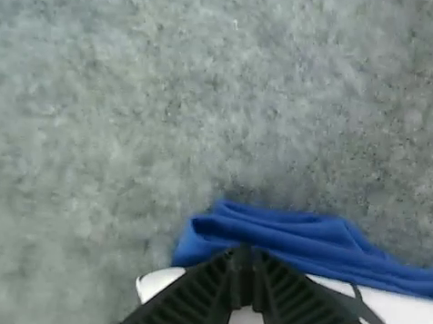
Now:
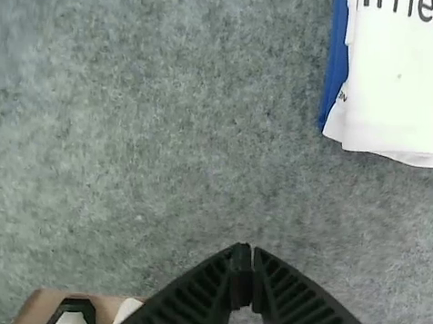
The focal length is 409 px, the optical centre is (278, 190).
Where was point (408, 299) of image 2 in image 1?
out of view
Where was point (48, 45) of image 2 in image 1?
out of view
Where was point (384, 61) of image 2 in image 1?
out of view
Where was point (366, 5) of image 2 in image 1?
out of view
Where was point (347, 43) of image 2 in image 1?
out of view
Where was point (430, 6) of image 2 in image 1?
out of view
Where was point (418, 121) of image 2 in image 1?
out of view
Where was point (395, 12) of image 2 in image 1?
out of view
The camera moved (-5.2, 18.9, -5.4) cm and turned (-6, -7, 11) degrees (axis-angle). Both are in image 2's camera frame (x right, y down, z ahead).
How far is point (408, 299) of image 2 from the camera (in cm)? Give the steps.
In image 1: out of view, so can't triangulate
Depth ≈ 26.2 cm
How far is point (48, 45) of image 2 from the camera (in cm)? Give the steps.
In image 1: out of view, so can't triangulate
Depth ≈ 20.0 cm
